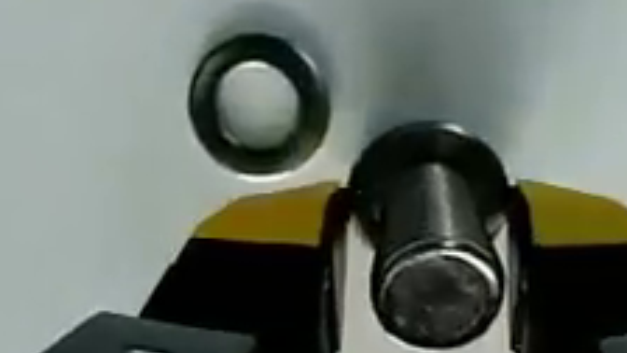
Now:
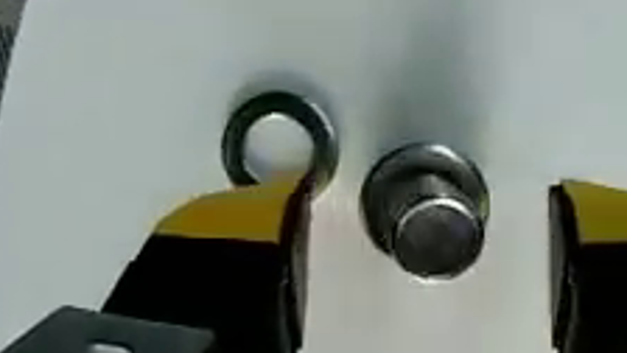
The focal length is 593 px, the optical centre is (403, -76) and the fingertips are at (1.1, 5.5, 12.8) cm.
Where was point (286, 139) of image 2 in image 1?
[268, 92]
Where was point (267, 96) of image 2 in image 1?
[248, 38]
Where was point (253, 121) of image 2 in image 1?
[230, 67]
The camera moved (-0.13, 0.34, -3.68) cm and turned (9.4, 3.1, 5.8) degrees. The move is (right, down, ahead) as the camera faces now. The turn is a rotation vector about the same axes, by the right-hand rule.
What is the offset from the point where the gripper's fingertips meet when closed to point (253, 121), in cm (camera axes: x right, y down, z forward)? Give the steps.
In image 1: (230, 67)
Lens distortion: too large to triangulate
Estimated depth ≈ 17.1 cm
Right of the camera ≈ -4.6 cm
Down from the camera ≈ 6.1 cm
Offset = (right, down, depth) - fingertips = (-4.6, 6.1, 17.1) - (1.1, 5.5, 12.8) = (-5.7, 0.6, 4.3) cm
If I closed now, would that point be between the fingertips? no
